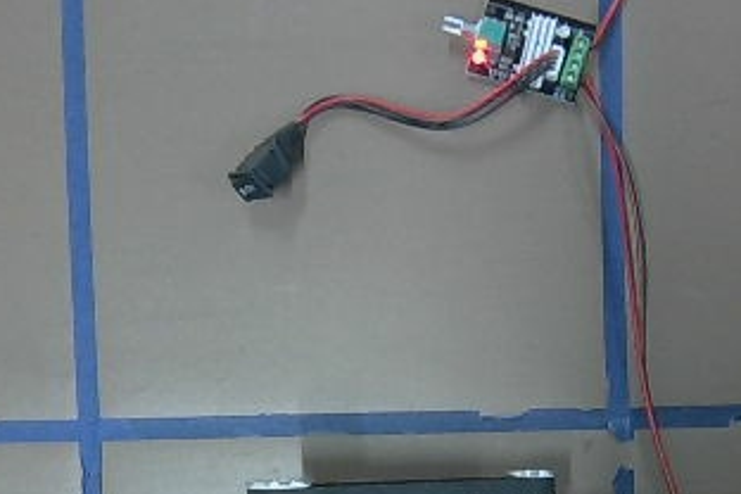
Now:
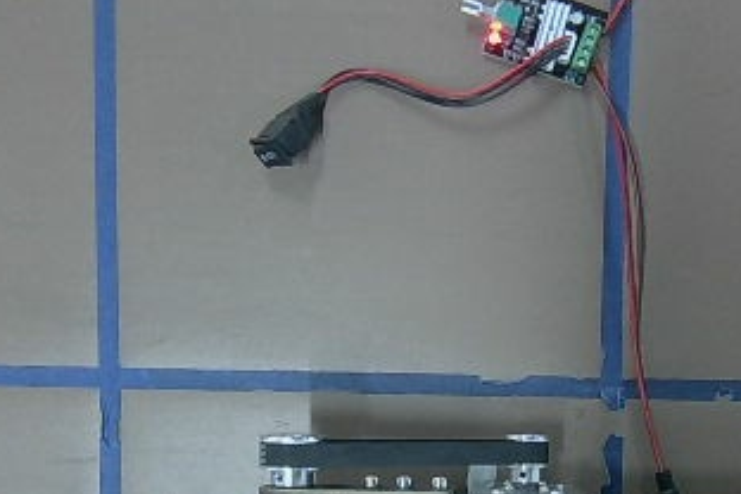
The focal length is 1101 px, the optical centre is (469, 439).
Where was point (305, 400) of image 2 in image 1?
[296, 445]
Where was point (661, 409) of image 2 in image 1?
[673, 438]
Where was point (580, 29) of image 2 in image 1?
[568, 43]
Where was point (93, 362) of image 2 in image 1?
[72, 414]
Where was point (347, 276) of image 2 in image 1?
[335, 312]
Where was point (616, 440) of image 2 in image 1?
[626, 473]
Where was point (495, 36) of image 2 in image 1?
[479, 55]
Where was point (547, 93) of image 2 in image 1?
[536, 112]
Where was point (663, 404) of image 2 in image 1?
[675, 433]
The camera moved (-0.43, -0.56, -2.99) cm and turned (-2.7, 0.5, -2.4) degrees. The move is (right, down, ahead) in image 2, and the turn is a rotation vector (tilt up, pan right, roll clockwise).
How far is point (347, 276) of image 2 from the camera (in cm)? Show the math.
In image 1: (335, 312)
Lens distortion: small
Corrected for the turn = (335, 312) rotated by (2.7, -0.5, 2.4) degrees = (331, 253)
Disparity in y = 253 - 276 = -23 px
Pixels from centre = 253 - 439 = -186 px
Depth = (focal length * move down - pixels from centre * move ahead) / disparity = (1101 * (-0.56) - (-186) * (-2.99)) / (-23) = (-616.56 - 556.14) / (-23) = -1172.7 / (-23) = 51.0 cm
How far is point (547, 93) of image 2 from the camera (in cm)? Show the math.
In image 1: (536, 112)
Lens distortion: small
Corrected for the turn = (536, 112) rotated by (2.7, -0.5, 2.4) degrees = (542, 58)
Disparity in y = 58 - 93 = -35 px
Pixels from centre = 58 - 439 = -381 px
Depth = (focal length * move down - pixels from centre * move ahead) / disparity = (1101 * (-0.56) - (-381) * (-2.99)) / (-35) = (-616.56 - 1139.19) / (-35) = -1755.75 / (-35) = 50.2 cm
